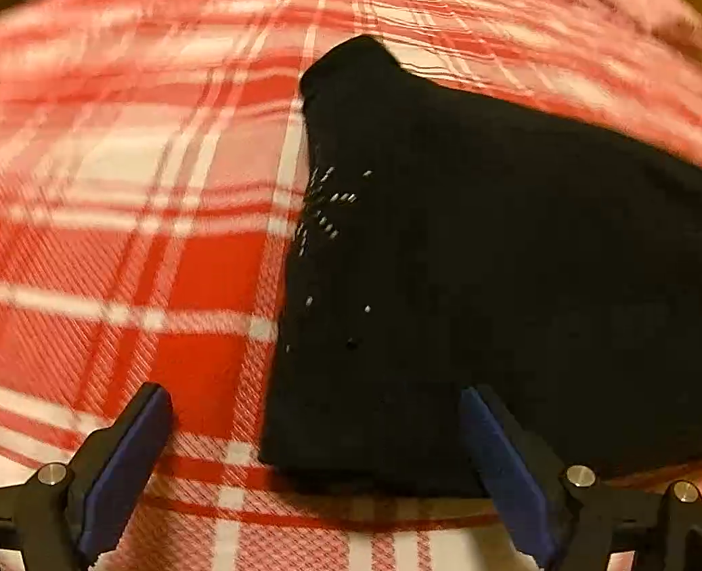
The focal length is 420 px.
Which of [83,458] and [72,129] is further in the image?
[72,129]

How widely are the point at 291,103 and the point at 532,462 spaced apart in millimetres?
197

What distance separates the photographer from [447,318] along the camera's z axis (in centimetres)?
12.1

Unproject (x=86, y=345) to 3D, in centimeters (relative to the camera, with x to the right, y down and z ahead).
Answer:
(-8.5, 2.0, 11.4)

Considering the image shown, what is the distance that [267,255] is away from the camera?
0.471 feet

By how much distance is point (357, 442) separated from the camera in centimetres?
10.2

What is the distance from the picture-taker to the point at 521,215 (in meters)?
0.139

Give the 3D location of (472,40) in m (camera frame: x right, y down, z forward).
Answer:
(0.129, -0.246, 0.358)

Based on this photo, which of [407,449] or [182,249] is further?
[182,249]

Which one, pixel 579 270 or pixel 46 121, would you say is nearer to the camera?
pixel 579 270

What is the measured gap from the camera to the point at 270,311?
13.1 cm

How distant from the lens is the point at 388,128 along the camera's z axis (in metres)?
0.156

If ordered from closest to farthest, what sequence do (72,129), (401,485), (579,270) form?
(401,485), (579,270), (72,129)

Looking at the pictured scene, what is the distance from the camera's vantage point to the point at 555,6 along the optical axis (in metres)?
0.876

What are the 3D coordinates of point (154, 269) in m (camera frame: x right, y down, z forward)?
(-0.069, -0.005, 0.135)

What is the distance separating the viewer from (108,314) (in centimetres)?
12.2

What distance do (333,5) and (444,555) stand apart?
503 mm

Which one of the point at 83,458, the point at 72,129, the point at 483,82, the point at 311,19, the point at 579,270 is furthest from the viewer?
the point at 311,19

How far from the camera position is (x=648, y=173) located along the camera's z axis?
162 mm

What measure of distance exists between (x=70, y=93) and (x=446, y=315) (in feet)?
0.872

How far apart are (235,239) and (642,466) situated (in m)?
0.164

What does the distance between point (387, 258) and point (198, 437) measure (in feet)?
0.256

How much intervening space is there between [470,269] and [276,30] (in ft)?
0.957
